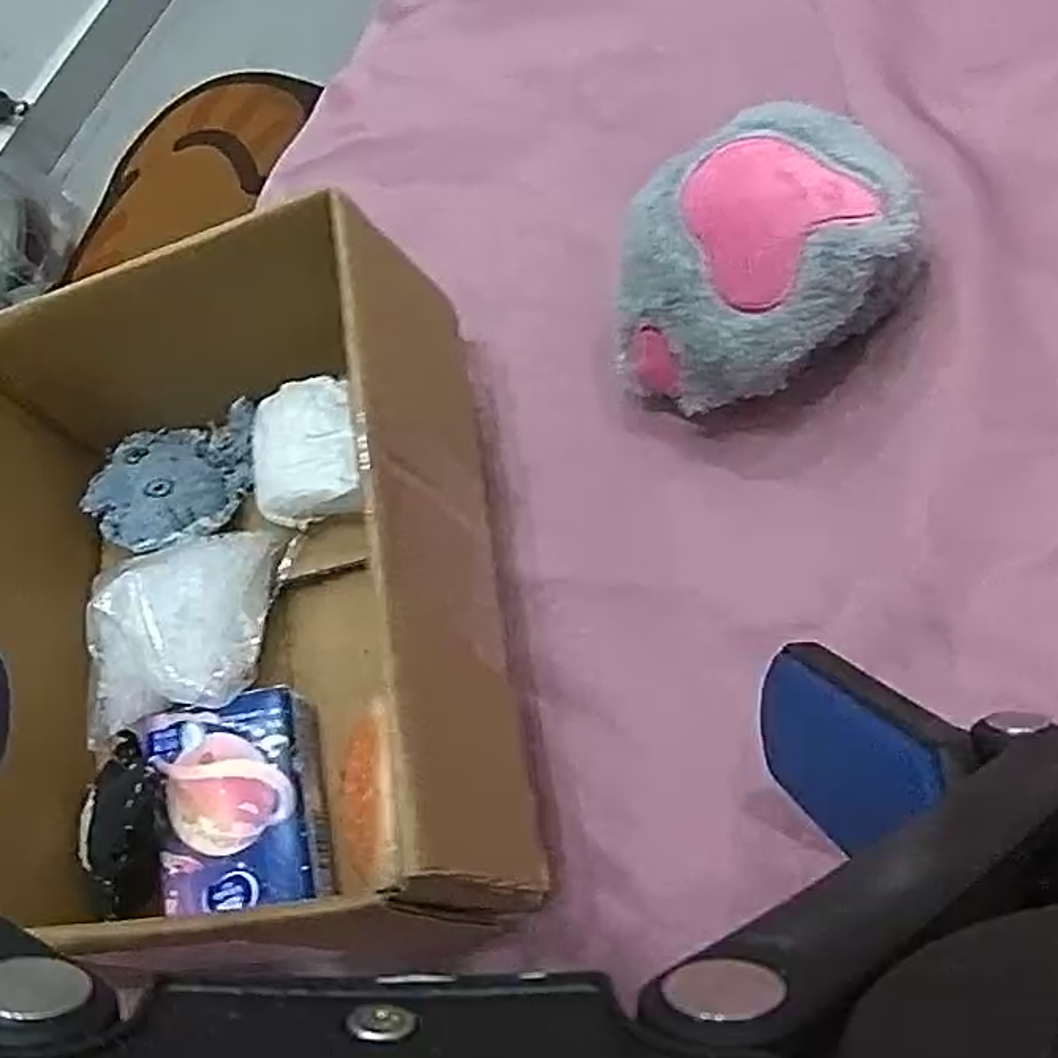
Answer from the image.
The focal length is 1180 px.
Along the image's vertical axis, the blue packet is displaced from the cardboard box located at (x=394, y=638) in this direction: down.
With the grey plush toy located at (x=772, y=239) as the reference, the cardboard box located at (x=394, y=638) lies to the left in the picture.
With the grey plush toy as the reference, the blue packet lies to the left in the picture.
